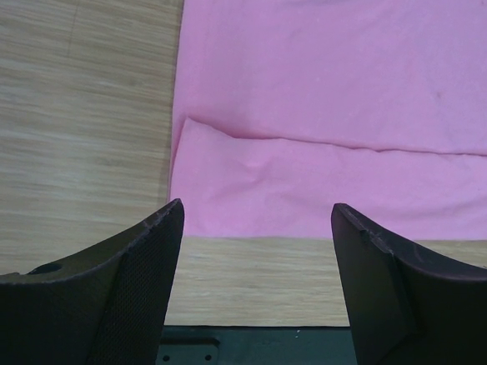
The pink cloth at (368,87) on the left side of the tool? No
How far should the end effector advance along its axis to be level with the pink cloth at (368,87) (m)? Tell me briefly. About 0.178 m, forward only.
